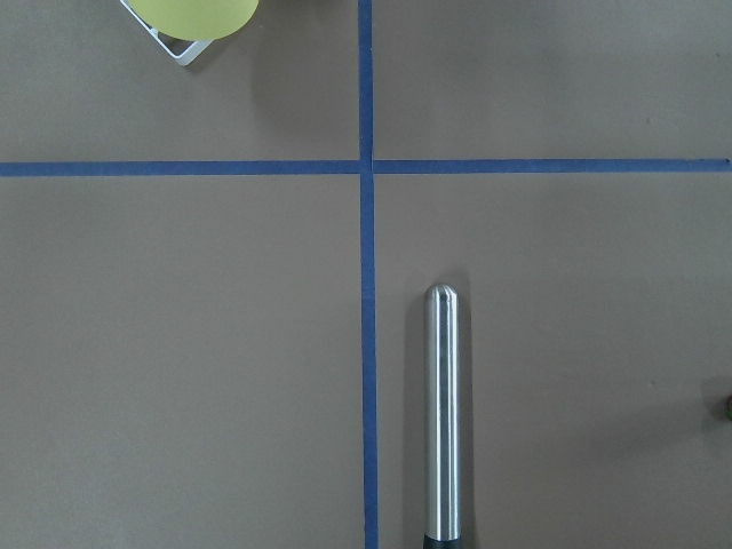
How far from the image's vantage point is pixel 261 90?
0.377 metres

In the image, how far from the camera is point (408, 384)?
1.251 ft

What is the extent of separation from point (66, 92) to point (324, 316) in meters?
0.240

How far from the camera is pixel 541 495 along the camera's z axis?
1.262ft

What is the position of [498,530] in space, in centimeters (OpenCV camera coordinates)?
(9.5, 18.2, 38.4)

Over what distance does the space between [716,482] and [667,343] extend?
109mm

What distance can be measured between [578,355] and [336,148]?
229mm

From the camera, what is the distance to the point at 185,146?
376mm

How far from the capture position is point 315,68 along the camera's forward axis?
1.242ft

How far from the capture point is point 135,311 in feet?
1.231

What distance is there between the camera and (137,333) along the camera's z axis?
1.231ft

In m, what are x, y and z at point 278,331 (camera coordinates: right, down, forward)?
(-0.063, 0.038, 0.378)

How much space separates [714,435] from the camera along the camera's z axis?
0.389 m

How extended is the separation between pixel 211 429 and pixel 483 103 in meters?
0.303

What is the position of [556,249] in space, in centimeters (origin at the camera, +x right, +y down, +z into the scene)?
(13.7, -2.0, 38.5)

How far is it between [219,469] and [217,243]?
0.161m

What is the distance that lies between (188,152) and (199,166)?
13 millimetres

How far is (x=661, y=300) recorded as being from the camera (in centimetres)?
38.7
